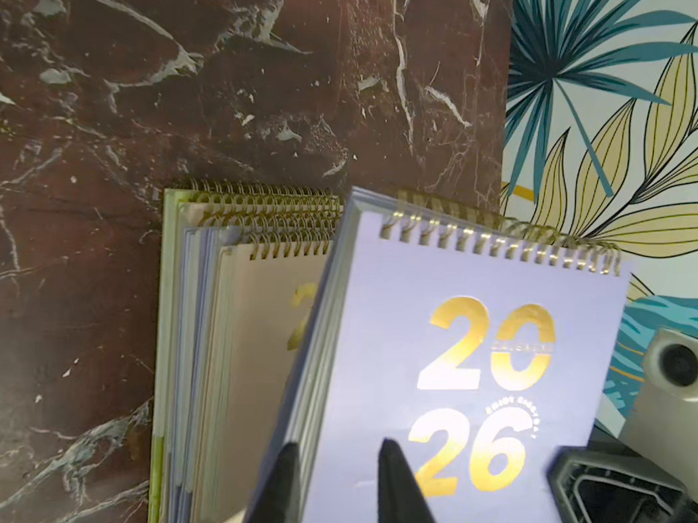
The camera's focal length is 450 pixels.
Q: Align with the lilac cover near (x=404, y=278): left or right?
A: Right.
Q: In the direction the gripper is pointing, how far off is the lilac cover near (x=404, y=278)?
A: 75 mm.
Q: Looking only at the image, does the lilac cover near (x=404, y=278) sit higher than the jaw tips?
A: Yes.
